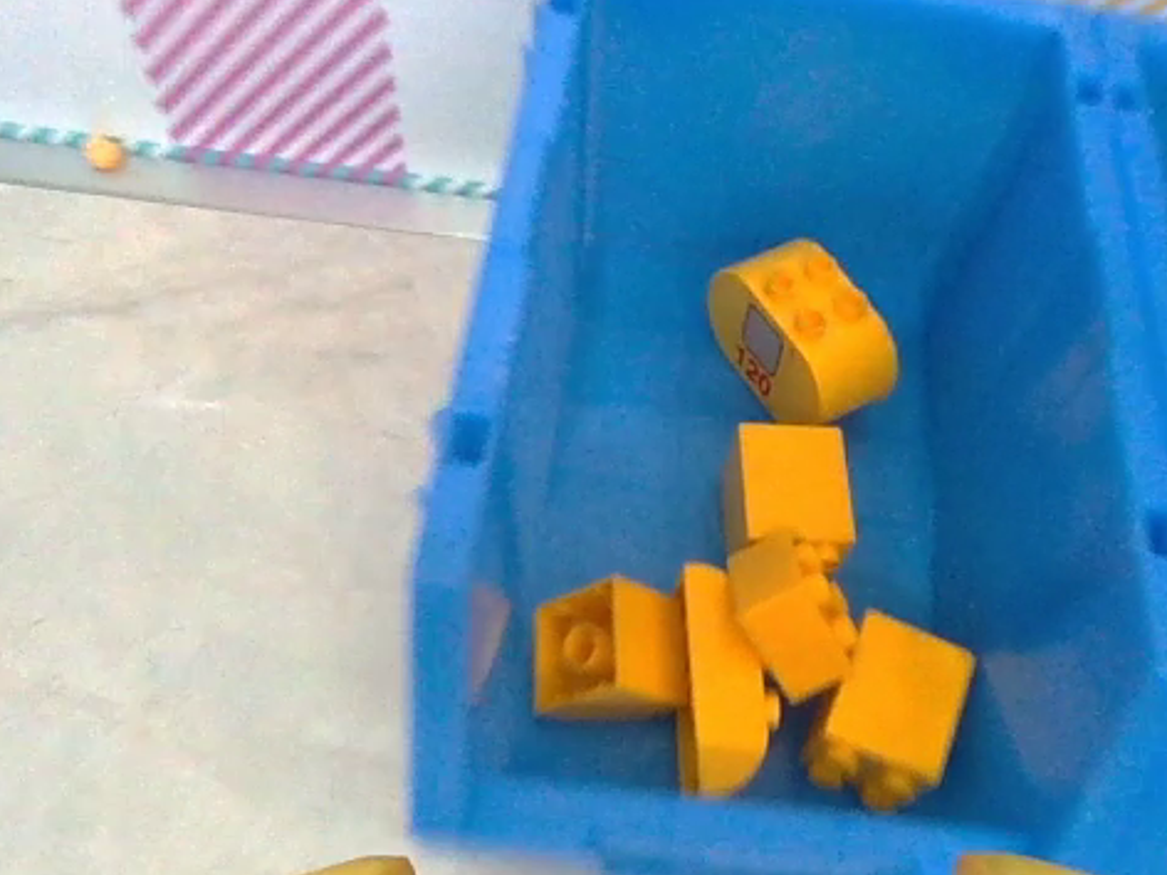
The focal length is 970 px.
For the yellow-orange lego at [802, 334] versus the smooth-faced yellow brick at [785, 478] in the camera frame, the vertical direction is up.
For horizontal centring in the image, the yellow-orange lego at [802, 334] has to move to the left.
